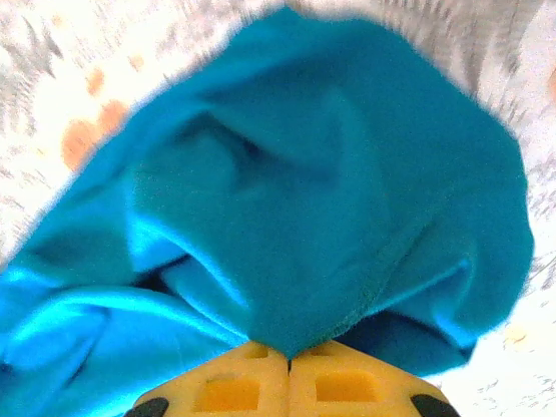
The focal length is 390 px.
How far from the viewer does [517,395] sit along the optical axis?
20.4 centimetres

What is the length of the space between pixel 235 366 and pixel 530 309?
19.4cm

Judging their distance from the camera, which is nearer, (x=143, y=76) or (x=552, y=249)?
(x=552, y=249)

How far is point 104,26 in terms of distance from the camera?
0.332 metres

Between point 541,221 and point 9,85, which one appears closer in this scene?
point 541,221

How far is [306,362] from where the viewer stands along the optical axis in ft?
0.246

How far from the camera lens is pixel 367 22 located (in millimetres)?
249

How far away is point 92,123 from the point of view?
1.082 feet

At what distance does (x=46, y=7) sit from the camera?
36.1 centimetres

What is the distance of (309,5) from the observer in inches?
10.33

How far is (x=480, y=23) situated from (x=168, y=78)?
8.59 inches

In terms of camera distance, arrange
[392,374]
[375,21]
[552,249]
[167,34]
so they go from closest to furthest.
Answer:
[392,374]
[552,249]
[375,21]
[167,34]

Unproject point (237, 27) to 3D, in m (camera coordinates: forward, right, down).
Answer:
(0.282, -0.029, -0.132)

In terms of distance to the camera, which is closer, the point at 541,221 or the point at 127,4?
the point at 541,221

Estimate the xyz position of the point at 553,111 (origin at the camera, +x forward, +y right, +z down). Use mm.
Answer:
(206, 148, -52)

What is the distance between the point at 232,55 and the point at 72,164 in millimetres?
169

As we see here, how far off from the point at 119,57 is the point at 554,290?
0.346m

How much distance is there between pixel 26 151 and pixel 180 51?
0.180m

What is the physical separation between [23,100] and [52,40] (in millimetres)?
63

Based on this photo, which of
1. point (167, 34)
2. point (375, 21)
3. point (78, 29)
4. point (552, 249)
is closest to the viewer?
point (552, 249)

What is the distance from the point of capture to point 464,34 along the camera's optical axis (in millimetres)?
224

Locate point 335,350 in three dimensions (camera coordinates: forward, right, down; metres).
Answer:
(0.080, 0.012, 0.029)

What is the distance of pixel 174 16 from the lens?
304 millimetres
